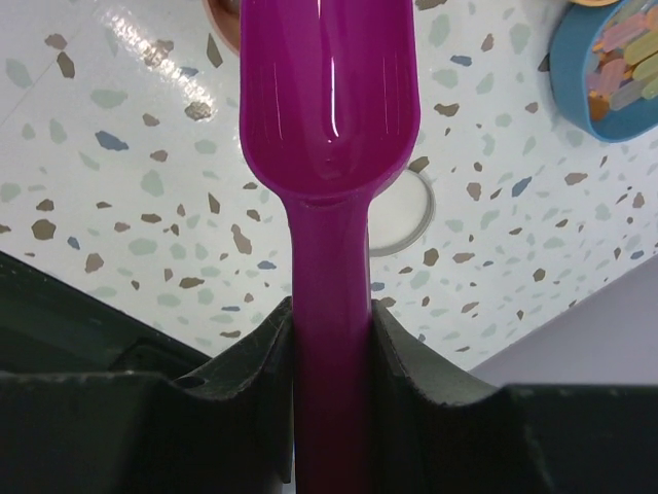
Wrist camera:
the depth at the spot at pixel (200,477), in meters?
Around 0.048 m.
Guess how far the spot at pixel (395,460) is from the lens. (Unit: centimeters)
Around 7.0 cm.
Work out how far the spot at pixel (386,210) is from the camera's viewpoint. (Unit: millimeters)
Around 338 mm.
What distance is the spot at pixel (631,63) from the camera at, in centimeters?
Around 29.0 cm.
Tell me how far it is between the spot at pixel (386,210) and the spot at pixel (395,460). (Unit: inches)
Around 11.0 in.
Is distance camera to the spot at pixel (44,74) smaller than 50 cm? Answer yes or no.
Yes.
